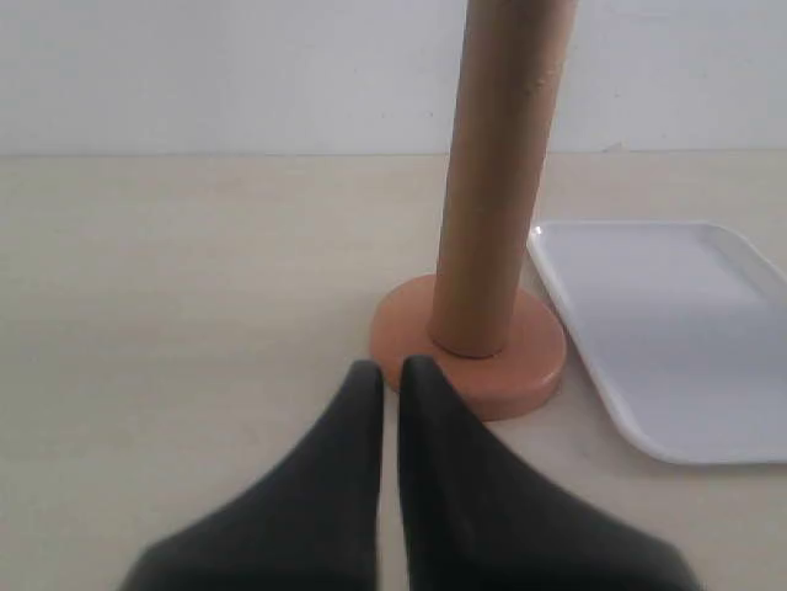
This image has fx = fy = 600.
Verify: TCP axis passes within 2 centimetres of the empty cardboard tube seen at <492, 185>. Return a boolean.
False
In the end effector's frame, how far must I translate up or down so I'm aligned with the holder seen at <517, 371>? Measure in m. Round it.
0.11 metres down.
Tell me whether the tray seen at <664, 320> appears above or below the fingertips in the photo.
Above.
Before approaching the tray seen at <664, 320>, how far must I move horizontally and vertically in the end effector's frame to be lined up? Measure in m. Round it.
0.20 metres to the right, 0.12 metres down.
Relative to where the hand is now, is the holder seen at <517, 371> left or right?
Right.
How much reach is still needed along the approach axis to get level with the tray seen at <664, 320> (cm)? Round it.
30 centimetres.
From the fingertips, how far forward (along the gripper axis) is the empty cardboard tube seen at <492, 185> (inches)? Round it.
8 inches.
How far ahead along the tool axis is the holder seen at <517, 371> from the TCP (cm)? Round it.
22 centimetres.
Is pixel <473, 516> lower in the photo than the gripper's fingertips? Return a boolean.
True.
